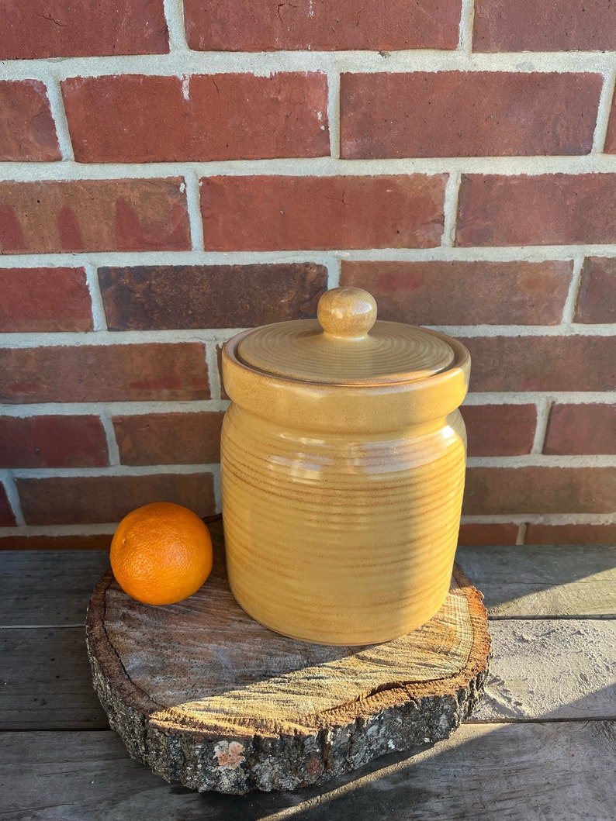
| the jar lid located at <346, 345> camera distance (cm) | 58.7 |
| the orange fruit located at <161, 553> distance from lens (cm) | 62.7 |
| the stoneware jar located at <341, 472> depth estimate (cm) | 55.8 |
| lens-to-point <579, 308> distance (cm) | 71.9 |
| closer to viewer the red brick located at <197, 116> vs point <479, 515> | red brick located at <197, 116> |
